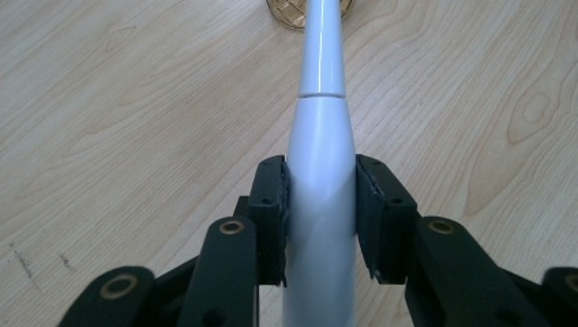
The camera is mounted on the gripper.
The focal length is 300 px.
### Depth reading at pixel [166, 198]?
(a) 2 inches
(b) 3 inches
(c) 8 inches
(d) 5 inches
(c) 8 inches

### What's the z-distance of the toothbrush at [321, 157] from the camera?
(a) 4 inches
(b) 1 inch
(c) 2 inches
(a) 4 inches

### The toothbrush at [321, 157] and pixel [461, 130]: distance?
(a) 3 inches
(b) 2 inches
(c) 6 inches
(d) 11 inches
(c) 6 inches

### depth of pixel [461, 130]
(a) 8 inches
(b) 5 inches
(a) 8 inches

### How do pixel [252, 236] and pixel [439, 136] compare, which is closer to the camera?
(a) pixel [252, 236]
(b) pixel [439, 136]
(a) pixel [252, 236]

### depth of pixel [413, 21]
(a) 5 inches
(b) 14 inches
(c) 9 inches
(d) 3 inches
(c) 9 inches

